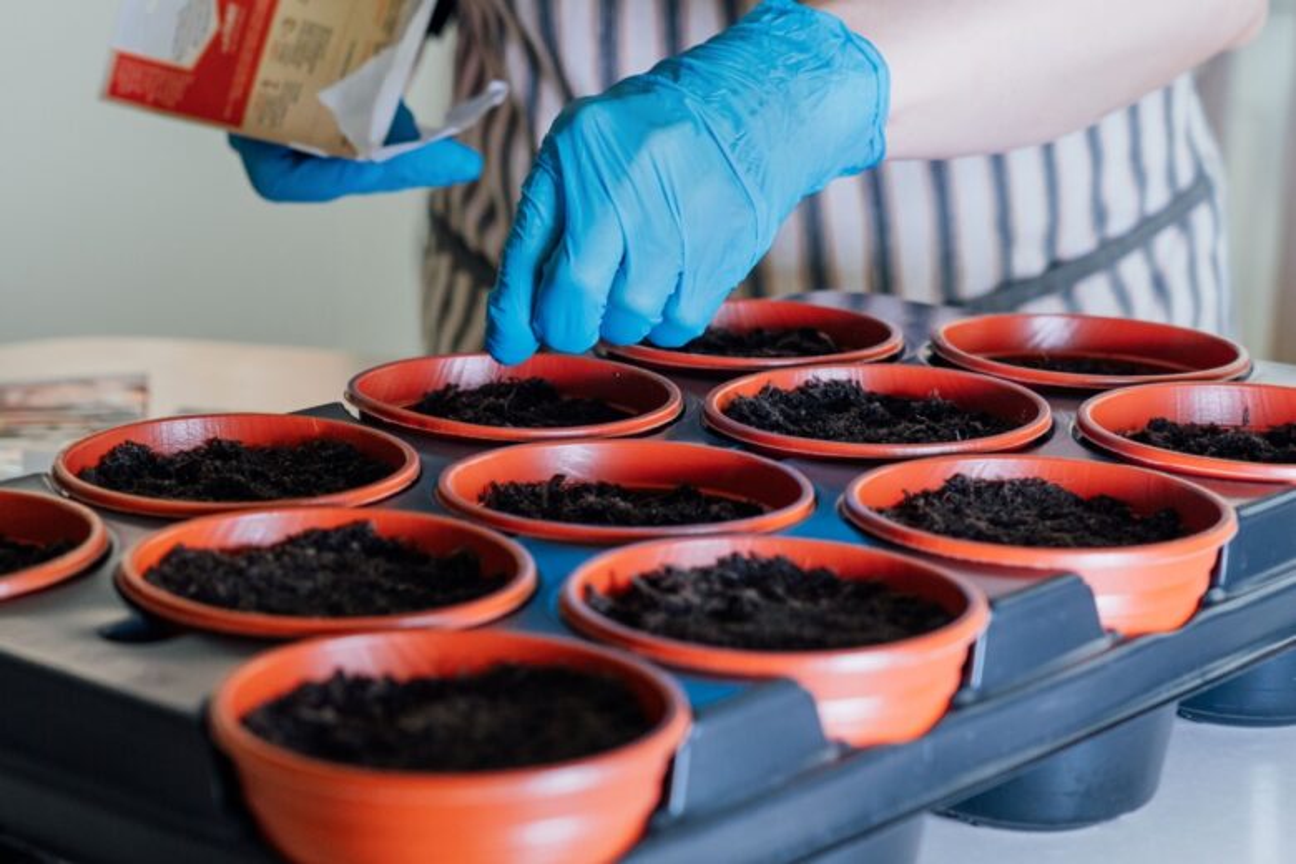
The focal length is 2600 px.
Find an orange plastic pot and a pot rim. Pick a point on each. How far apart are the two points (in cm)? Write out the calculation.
Orange plastic pot: pixel (831, 677), depth ≈ 62.3 cm
Pot rim: pixel (447, 780), depth ≈ 54.3 cm
Gap in the image plane ≈ 8.7 cm
Depth gap = 62.3 - 54.3 = 8.0 cm
Total distance = √(gap in the image plane² + depth gap²) = √(8.7² + 8.0²) = 11.8 cm
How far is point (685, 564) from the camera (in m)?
0.698
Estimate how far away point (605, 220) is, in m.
0.849
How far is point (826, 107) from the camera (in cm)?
91.4
